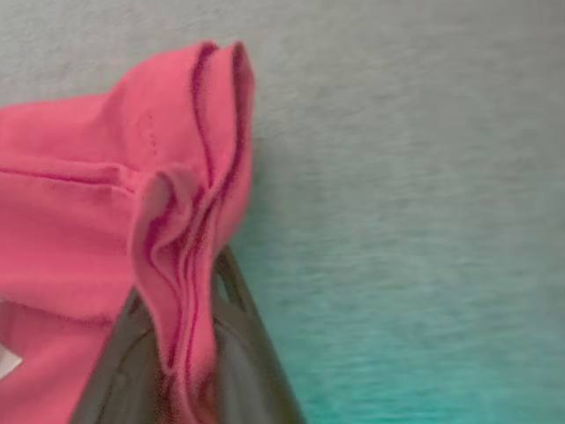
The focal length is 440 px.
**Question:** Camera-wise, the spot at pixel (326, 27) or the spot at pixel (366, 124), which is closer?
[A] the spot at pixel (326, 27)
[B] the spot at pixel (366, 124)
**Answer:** B

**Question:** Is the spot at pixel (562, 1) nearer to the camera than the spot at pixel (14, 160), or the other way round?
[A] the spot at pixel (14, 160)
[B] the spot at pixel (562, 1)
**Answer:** A

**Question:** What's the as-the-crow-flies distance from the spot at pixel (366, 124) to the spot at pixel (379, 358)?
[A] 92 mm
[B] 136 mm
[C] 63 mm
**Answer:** C

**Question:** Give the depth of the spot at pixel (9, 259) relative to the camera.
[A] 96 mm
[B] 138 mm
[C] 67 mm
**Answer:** A

